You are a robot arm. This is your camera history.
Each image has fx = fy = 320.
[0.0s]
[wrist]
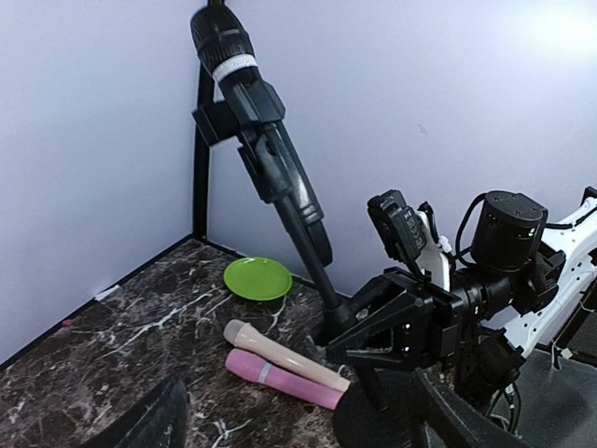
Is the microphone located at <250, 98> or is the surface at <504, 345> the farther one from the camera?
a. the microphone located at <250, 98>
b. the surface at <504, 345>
b.
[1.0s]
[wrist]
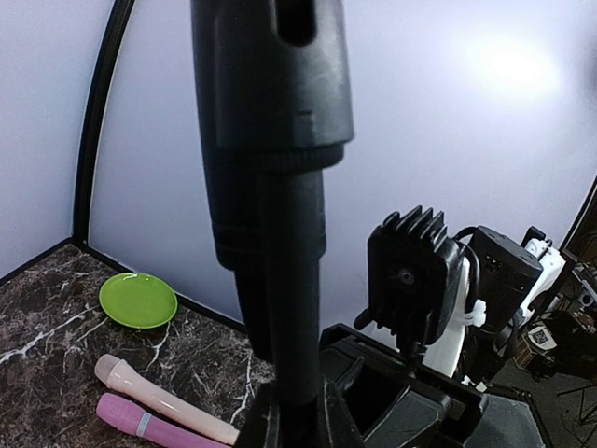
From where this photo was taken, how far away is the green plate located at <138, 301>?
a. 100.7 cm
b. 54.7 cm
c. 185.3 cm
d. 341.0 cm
b.
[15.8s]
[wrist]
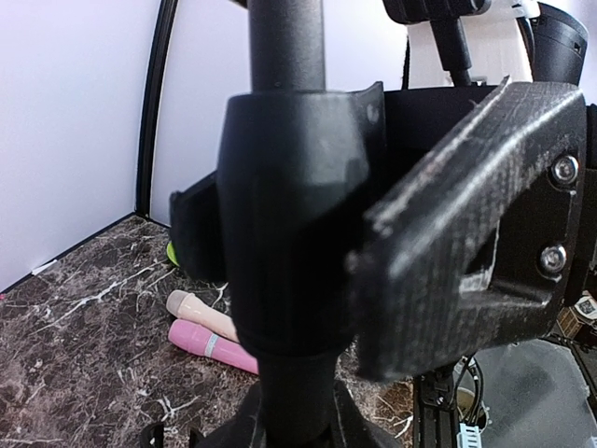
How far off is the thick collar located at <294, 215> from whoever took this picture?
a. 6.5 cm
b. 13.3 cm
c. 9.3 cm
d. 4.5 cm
d.
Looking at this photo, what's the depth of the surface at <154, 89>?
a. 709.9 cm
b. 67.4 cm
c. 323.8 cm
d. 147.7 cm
b.
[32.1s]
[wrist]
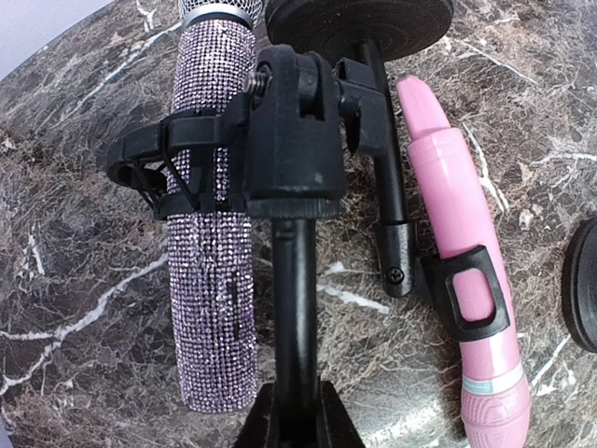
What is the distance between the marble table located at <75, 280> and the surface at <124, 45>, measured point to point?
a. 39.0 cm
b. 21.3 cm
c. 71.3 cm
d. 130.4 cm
b.
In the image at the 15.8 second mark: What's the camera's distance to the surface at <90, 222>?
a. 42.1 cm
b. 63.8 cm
b.
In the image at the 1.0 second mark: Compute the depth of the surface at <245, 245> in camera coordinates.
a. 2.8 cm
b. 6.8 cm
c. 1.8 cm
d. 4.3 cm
b.
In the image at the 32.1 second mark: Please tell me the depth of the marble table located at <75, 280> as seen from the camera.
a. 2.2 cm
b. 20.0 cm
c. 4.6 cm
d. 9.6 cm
b.
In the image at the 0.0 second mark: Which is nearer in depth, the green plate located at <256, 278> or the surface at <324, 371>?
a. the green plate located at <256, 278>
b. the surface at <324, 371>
b.
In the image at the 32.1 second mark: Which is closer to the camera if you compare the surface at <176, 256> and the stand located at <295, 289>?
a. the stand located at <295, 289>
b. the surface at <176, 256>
a.
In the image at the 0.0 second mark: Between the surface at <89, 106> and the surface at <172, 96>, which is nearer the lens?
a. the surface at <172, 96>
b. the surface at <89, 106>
b.
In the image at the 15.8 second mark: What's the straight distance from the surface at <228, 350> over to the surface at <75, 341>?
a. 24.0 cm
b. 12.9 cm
a.
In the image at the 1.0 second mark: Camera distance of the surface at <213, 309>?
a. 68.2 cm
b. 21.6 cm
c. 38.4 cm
a.
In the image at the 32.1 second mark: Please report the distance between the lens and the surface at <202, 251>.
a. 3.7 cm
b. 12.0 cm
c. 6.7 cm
b.
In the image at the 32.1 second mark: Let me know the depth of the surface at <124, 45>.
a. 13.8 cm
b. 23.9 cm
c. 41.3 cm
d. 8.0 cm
b.
